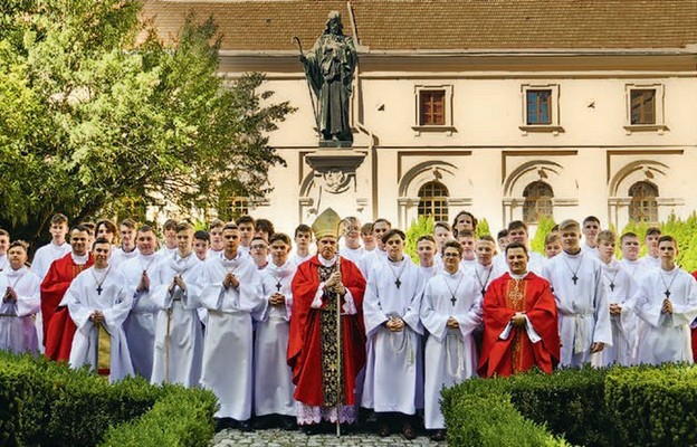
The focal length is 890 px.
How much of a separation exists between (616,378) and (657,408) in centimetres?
42

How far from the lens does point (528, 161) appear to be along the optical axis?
3250 centimetres

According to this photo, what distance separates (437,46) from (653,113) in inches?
328

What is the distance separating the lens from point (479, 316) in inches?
354

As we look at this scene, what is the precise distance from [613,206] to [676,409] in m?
26.7

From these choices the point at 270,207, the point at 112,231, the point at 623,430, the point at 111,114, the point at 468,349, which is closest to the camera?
the point at 623,430

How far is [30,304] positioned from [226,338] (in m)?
2.67

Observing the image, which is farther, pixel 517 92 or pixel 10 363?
pixel 517 92

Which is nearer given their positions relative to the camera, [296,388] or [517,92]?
[296,388]

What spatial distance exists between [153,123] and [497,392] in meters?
15.7

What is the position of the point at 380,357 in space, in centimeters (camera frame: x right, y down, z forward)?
(33, 139, 928)

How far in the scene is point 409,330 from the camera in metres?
9.32

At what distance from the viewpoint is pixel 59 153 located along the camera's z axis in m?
21.1

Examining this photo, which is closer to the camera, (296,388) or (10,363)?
(10,363)

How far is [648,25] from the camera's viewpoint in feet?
111

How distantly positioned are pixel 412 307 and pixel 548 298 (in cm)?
145

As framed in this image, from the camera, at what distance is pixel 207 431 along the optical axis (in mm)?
6301

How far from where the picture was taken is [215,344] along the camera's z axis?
31.5 feet

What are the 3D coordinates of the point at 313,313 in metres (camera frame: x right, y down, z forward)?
(-0.37, 0.94, 9.30)

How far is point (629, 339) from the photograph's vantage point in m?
10.6

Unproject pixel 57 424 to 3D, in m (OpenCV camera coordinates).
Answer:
(-2.37, 1.64, 7.25)

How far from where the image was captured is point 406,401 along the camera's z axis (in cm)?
916

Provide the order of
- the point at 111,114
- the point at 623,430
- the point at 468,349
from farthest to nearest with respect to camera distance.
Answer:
the point at 111,114, the point at 468,349, the point at 623,430
